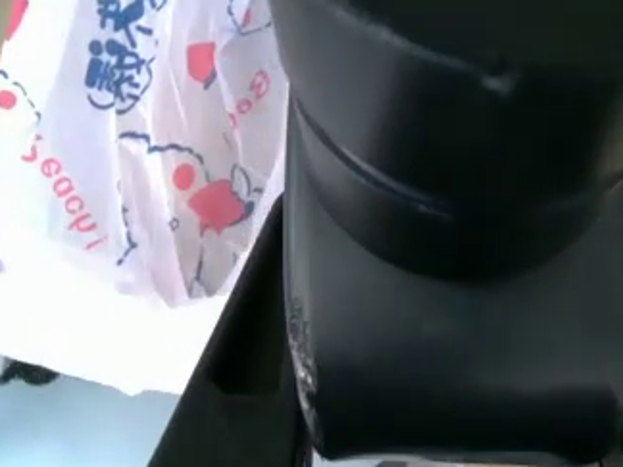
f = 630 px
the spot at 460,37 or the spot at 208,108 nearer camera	The spot at 460,37
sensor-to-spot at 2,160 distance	32.6 cm
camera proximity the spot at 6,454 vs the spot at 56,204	The spot at 56,204
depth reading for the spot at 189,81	40.9 cm
